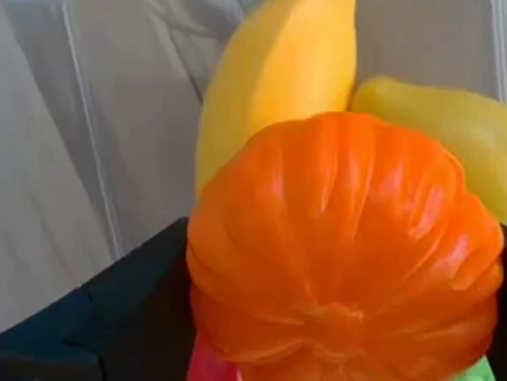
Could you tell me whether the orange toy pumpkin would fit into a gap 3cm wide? no
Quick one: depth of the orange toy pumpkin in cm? 7.7cm
